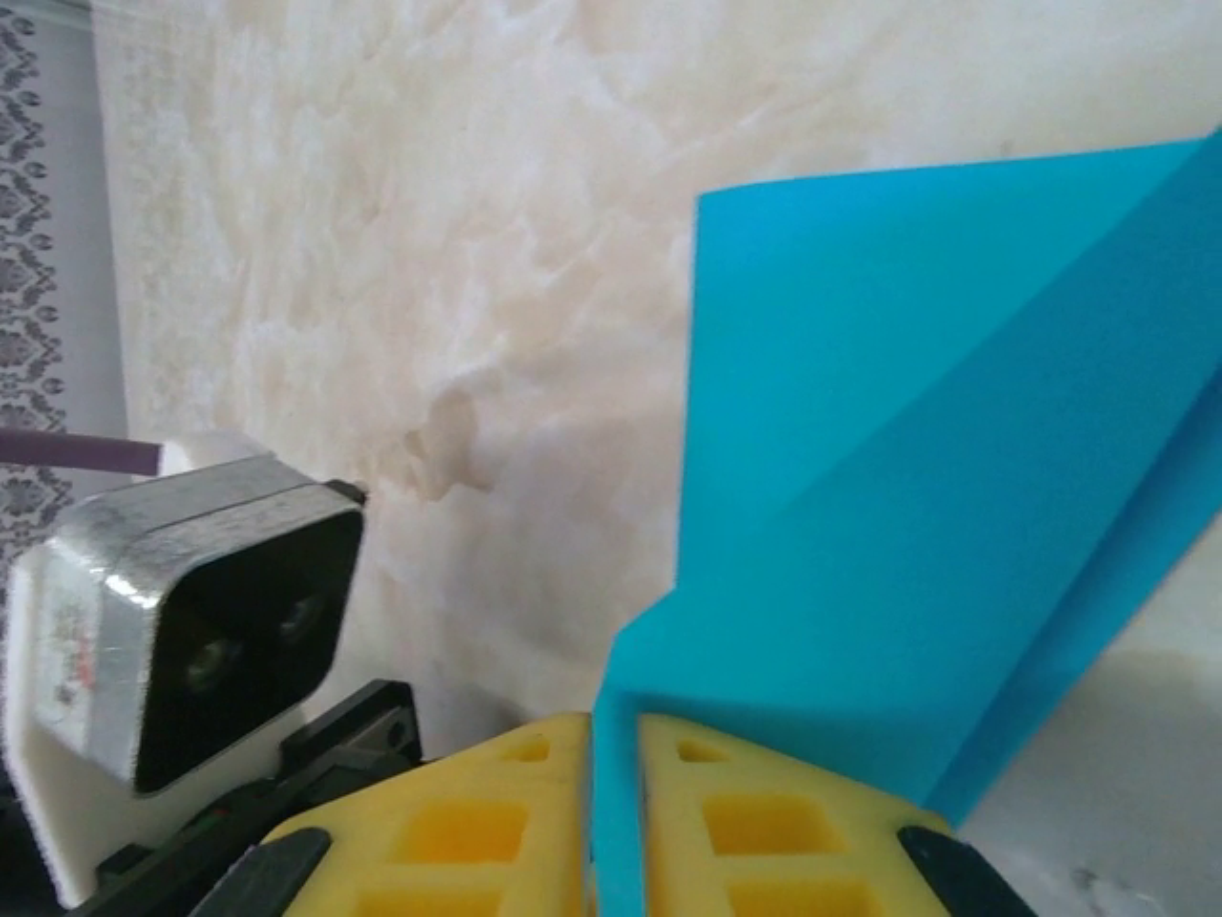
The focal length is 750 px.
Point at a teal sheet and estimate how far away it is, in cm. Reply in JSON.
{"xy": [957, 396], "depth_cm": 9.0}
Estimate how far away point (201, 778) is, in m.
0.141
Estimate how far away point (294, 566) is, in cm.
11.9
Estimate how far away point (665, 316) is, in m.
0.131
